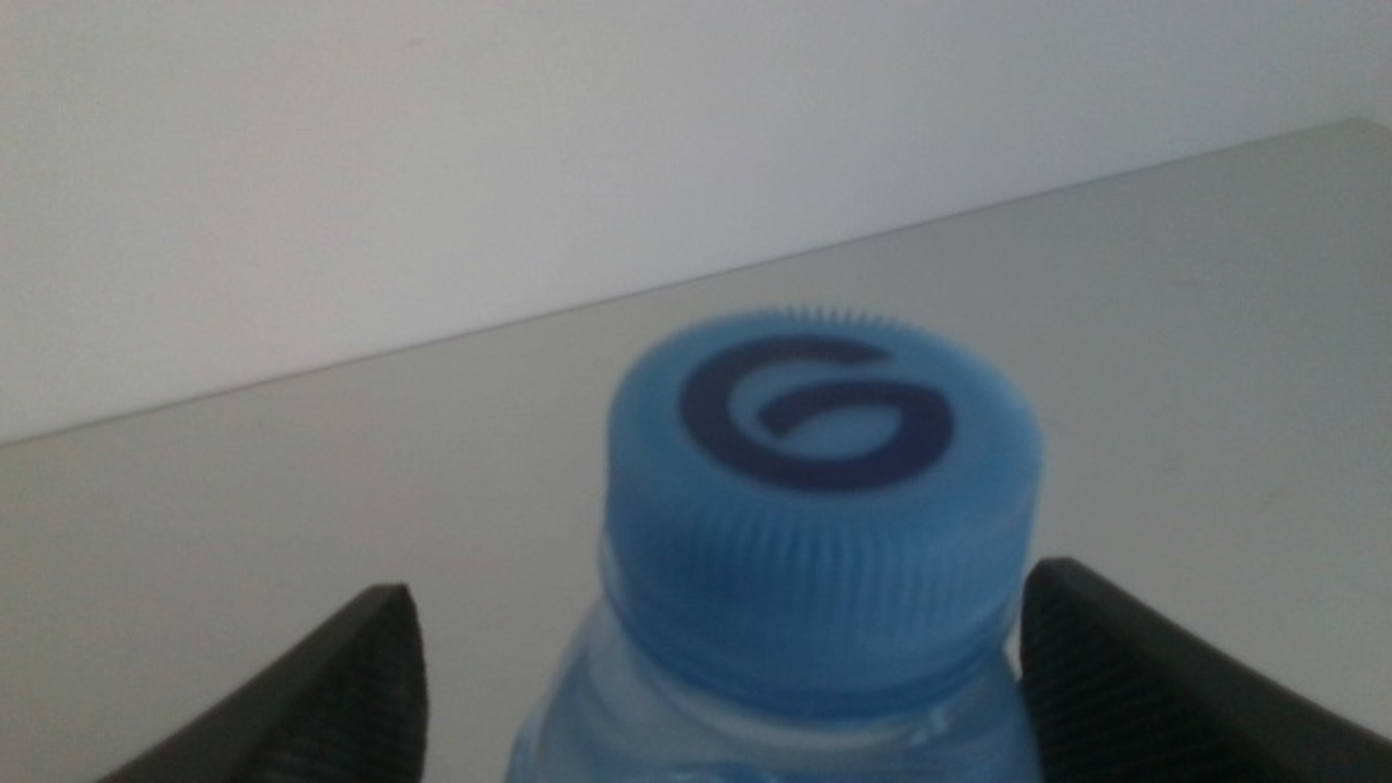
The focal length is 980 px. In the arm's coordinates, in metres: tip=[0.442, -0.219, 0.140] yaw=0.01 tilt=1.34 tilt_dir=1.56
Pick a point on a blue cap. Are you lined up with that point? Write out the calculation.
Blue cap: at (823, 490)
Spot straight below the gripper: below the image
Gap right in the image ≈ 0.046 m
Gap up in the image ≈ 0.163 m
Image right, in the arm's axes = (cos(yaw), sin(yaw)) = (cos(0.01), sin(0.01)) = (1.000, 0.010)
Image up, in the arm's axes = (-sin(yaw), cos(yaw)) = (-0.010, 1.000)
Move = gap right * image right + gap up * image up = 0.046 * (1.000, 0.010) + 0.163 * (-0.010, 1.000) = (0.044, 0.163) m
Goal = tip + move = (0.442, -0.219) + (0.044, 0.163) = (0.486, -0.056) m
Length of the move = sqrt(0.044^2 + 0.163^2) = 0.169 m
Lined up (within 0.02 m)? 0.169 >= 0.02, so no
